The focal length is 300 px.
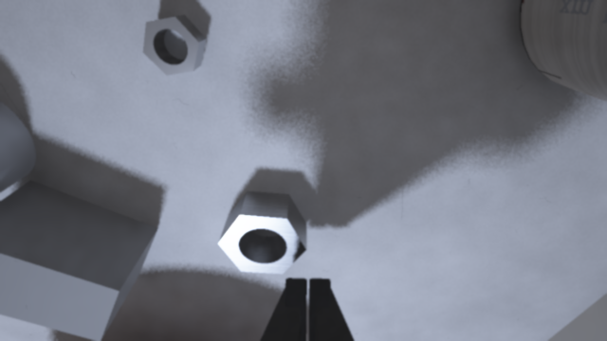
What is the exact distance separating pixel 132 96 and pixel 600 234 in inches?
8.48

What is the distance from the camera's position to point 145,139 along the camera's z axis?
0.121 metres

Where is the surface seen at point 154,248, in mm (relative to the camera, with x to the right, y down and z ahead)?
(-75, 39, 152)

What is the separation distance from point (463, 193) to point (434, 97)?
0.048 meters

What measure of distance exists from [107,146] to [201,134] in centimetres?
3.9

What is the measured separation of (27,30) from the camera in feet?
0.330

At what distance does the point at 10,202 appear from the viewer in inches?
4.71

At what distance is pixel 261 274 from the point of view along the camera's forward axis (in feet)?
0.527

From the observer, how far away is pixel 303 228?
13.5cm

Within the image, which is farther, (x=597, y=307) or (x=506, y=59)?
(x=597, y=307)

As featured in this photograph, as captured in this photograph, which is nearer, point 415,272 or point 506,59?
point 506,59

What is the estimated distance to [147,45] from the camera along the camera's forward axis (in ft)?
0.311

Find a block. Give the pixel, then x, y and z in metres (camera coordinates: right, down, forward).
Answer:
[67,260], at (-0.089, 0.034, 0.114)

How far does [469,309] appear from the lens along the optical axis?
0.573 ft

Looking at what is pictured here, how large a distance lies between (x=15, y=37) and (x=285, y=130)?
95 millimetres

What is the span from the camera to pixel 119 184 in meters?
0.132

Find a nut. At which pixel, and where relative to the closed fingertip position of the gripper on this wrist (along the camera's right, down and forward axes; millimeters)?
(260, 246), offset (-22, -14, 13)

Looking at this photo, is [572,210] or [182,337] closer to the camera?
[572,210]

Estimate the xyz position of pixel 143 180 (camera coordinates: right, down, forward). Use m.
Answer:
(-0.069, 0.004, 0.131)
